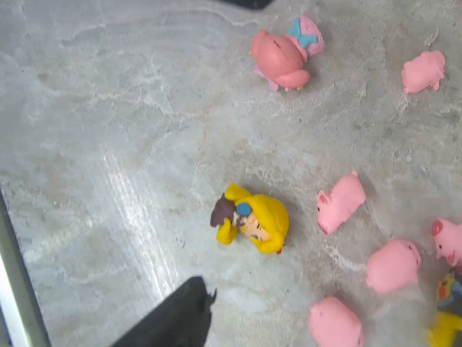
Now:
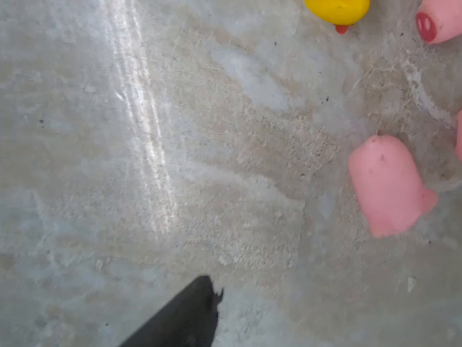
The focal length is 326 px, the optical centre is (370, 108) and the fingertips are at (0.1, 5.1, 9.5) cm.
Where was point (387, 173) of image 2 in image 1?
[326, 323]
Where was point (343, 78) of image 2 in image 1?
[293, 274]
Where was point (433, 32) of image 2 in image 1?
[325, 230]
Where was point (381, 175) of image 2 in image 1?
[323, 325]
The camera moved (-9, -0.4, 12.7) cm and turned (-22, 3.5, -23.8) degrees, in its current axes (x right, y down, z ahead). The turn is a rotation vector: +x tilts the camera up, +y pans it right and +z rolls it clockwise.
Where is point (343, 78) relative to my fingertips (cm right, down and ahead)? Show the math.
Same point in image 1: (293, 274)
Lens distortion: small
With the camera's turn undone = (293, 274) rotated by (22, -3.5, 23.8) degrees = (248, 97)
Disparity in x = 248 - 343 = -95 px
Pixels from centre = 248 - 370 = -122 px
Depth = (focal length × move right - pixels from centre × move ahead) / disparity = (326 × (-9) - (-122) × 12.7) / (-95) = (-2934 - (-1549.4)) / (-95) = -1384.6 / (-95) = 14.6 cm
Right of the camera = (x - centre x) × depth / focal length = (343 - 370) × 14.6 / 326 = -1.2 cm
Down from the camera = (y - centre y) × depth / focal length = (78 - 108) × 14.6 / 326 = -1.3 cm
Offset = (right, down, depth) - fingertips = (-1.2, -1.3, 14.6) - (0.1, 5.1, 9.5) = (-1.3, -6.4, 5.1) cm
Is that point where the fingertips would close? no
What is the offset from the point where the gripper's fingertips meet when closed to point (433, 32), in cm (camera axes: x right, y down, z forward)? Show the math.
Same point in image 1: (325, 230)
Lens distortion: small
With the camera's turn undone = (325, 230) rotated by (22, -3.5, 23.8) degrees = (289, 73)
Disparity in x = 289 - 433 = -144 px
Pixels from centre = 289 - 370 = -81 px
Depth = (focal length × move right - pixels from centre × move ahead) / disparity = (326 × (-9) - (-81) × 12.7) / (-144) = (-2934 - (-1028.7)) / (-144) = -1905.3 / (-144) = 13.2 cm
Right of the camera ≈ 2.6 cm
Down from the camera ≈ -2.9 cm
Offset = (right, down, depth) - fingertips = (2.6, -2.9, 13.2) - (0.1, 5.1, 9.5) = (2.5, -8.0, 3.7) cm
Is that point where the fingertips would close? no
